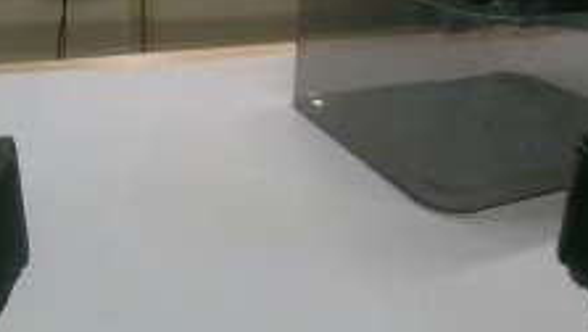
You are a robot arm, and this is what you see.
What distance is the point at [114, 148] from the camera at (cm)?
Close to 32.2 centimetres.

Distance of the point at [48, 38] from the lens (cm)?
Roughly 139.1 centimetres.

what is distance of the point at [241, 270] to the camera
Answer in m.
Approximately 0.241 metres.

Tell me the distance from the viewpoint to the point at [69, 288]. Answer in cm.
It's about 22.0 centimetres away.

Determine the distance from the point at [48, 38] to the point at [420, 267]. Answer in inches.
My estimate is 54.2 inches.

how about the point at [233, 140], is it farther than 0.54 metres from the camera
Nope

